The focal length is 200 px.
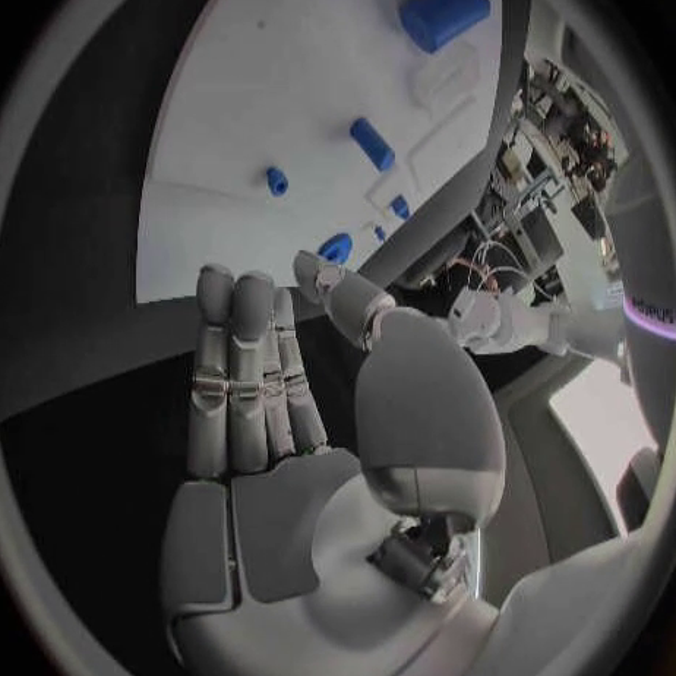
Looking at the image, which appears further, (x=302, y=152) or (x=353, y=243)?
(x=353, y=243)

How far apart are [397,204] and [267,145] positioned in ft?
0.649

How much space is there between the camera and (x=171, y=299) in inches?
6.36

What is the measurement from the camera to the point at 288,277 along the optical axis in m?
0.276

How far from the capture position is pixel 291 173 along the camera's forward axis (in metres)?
0.140

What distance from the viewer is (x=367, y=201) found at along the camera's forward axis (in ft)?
0.760

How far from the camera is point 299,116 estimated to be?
0.102 metres

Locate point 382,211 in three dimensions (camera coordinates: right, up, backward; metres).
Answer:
(0.069, 0.154, -0.272)

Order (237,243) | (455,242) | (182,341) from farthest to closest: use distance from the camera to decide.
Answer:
(455,242) > (182,341) > (237,243)

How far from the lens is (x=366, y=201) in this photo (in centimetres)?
23.0

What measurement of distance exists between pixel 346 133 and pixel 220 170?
10.5cm

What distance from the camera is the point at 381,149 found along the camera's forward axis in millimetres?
113

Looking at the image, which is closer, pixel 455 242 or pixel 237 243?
pixel 237 243

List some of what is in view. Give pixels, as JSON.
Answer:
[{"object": "board", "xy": [277, 89]}]

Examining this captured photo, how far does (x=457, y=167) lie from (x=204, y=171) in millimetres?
377

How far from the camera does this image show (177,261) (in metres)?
0.129

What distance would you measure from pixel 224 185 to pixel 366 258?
322mm

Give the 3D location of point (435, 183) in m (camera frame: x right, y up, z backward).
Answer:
(0.171, 0.213, -0.278)
